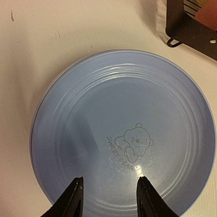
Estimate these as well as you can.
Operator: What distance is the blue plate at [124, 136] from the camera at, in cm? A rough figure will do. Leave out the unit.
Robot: 16
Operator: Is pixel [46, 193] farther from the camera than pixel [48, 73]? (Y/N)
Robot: N.
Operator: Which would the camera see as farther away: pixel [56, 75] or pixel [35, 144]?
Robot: pixel [56, 75]
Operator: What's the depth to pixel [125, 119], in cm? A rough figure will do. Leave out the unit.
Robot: 16
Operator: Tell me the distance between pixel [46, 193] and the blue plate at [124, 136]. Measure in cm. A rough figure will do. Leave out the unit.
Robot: 10
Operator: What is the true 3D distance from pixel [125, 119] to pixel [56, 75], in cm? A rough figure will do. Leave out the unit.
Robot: 10
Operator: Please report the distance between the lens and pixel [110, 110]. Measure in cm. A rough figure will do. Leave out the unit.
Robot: 16
